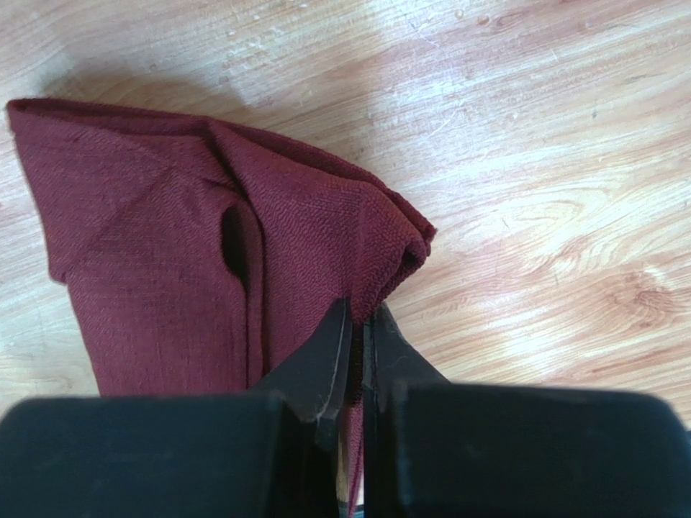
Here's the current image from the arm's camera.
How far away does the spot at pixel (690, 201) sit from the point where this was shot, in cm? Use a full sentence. The camera is separated from the spot at pixel (690, 201) by 18.8 centimeters.
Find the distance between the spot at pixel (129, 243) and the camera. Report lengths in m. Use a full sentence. The estimated depth of the spot at pixel (129, 243) from the camera is 0.190 meters.
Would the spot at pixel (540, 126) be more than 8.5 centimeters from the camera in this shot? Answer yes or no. yes
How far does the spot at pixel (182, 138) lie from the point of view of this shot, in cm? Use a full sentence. The estimated depth of the spot at pixel (182, 138) from the camera is 16.5 centimeters.
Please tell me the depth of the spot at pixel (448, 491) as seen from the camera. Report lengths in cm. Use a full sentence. The camera is separated from the spot at pixel (448, 491) by 3.0 centimeters.
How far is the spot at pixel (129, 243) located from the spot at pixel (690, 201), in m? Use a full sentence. The direct distance between the spot at pixel (129, 243) and the spot at pixel (690, 201) works out to 0.233 meters.
